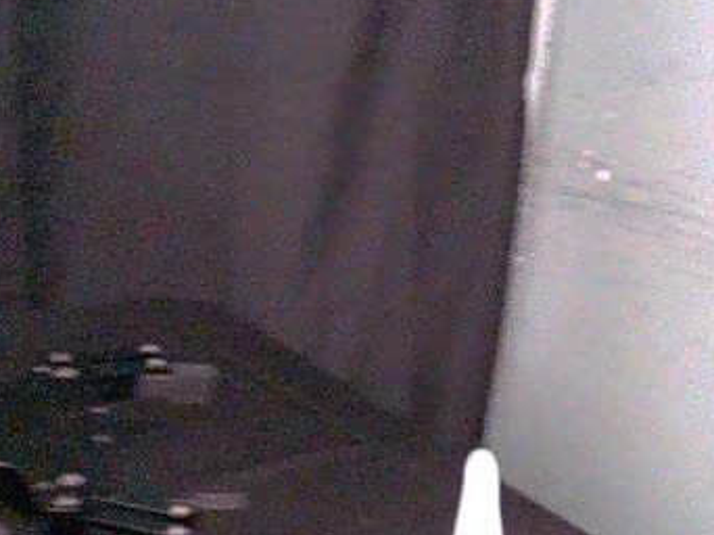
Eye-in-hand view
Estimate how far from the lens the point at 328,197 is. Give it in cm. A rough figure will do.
89 centimetres
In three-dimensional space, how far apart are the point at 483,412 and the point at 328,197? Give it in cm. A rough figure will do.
31 centimetres
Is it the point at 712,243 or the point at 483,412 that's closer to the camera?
the point at 712,243
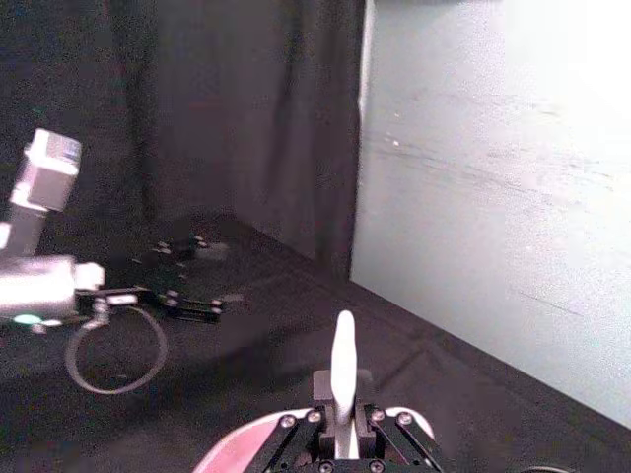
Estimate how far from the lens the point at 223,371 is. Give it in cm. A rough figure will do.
44 centimetres
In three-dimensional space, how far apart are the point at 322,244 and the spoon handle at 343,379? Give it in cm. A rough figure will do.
88 centimetres
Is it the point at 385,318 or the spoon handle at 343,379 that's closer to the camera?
the spoon handle at 343,379
